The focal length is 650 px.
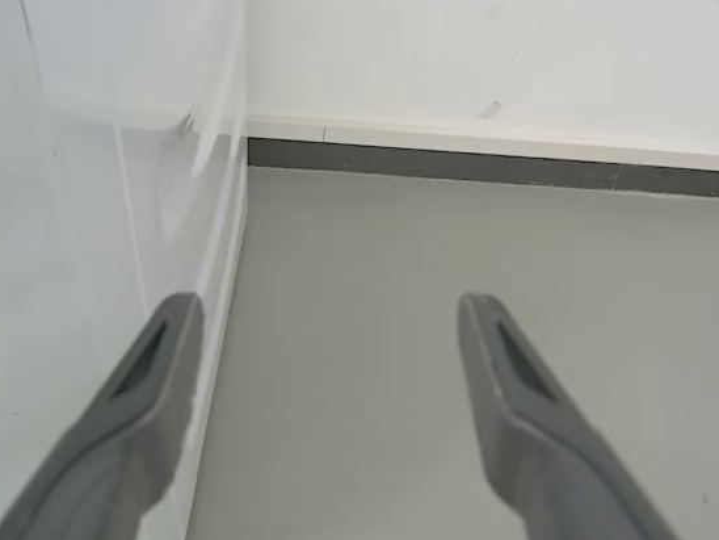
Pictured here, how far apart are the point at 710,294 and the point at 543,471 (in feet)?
2.567

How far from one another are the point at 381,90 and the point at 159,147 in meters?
0.551

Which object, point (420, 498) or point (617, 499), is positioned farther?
point (420, 498)

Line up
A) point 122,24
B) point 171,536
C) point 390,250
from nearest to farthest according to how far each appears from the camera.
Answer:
point 122,24 → point 171,536 → point 390,250

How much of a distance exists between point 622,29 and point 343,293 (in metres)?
0.445

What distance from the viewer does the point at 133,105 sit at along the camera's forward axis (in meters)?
0.254

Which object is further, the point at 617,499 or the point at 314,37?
the point at 314,37

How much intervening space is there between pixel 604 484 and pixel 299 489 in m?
0.486

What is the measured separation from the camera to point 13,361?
9.34 inches

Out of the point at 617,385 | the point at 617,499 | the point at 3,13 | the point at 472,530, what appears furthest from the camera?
the point at 617,385

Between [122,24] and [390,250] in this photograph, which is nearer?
[122,24]

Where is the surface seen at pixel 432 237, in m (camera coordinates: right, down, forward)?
(0.088, -0.040, 0.796)

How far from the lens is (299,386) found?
1.993 feet

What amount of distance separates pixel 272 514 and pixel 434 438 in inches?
6.36

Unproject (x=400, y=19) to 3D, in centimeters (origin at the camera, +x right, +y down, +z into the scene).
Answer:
(4.7, -29.3, 75.5)

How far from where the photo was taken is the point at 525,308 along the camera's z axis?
719 mm

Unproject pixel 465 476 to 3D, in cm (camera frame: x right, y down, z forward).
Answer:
(9.0, 17.7, 55.4)

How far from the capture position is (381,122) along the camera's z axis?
83.8 cm

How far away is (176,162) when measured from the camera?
34.6 cm

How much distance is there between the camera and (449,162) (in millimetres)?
871

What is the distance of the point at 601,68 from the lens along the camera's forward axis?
2.588 feet

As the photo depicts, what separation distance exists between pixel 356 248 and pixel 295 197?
0.401ft

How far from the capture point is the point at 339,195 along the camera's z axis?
840 millimetres
